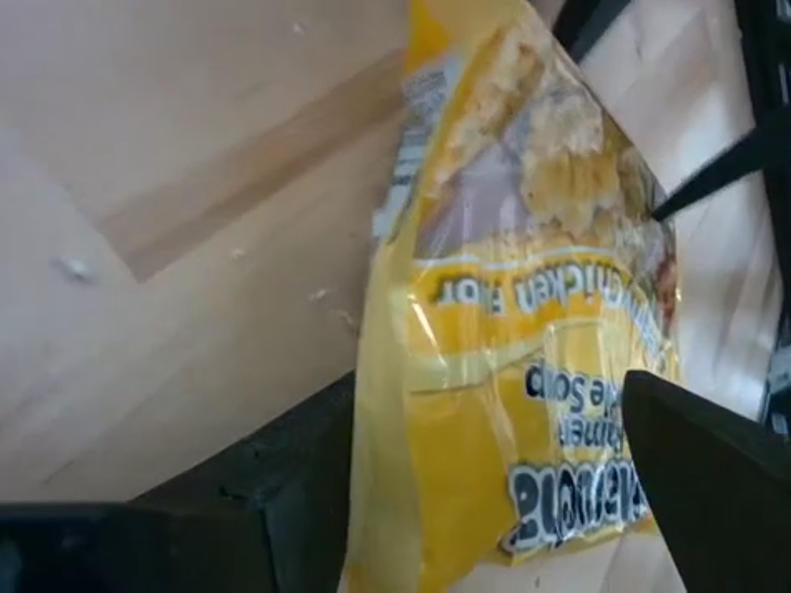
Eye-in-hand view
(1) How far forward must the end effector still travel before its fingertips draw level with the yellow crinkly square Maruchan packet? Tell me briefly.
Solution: Approx. 0.6 cm.
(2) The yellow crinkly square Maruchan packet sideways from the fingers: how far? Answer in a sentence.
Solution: It comes to 0.4 cm to the right.
